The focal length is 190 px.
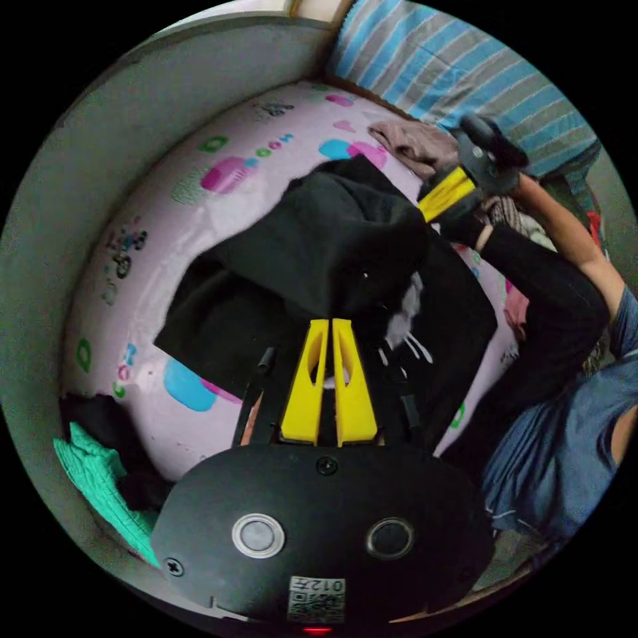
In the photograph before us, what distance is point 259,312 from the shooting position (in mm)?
313

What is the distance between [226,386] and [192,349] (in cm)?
8.7

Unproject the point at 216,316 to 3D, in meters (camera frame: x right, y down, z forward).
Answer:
(-0.179, -0.013, 0.292)

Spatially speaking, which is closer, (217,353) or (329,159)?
(217,353)

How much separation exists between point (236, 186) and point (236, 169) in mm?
68

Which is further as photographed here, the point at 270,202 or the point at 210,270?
the point at 270,202

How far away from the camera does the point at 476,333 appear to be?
450 millimetres

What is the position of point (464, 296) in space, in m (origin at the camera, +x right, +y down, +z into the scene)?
(0.423, -0.081, 0.450)

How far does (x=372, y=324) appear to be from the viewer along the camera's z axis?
0.39 m

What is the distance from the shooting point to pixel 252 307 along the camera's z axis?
309 mm

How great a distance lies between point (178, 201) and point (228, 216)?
16.8cm

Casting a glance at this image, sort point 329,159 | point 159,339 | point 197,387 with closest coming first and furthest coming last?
point 159,339 < point 197,387 < point 329,159

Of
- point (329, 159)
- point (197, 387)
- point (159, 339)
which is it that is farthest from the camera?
point (329, 159)

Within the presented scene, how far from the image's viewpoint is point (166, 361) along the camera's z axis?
313mm

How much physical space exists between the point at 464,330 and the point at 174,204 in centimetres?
86.1

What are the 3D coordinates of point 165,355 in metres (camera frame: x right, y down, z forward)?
(-0.332, 0.067, 0.313)

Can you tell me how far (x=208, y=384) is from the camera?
0.33 m

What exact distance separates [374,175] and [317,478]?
586 millimetres

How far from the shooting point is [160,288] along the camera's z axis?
1.044 feet

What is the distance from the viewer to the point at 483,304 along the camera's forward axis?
0.46m

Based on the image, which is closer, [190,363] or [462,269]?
[190,363]

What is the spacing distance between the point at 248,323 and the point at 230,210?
28.2 centimetres

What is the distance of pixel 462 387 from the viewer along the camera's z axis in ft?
1.43
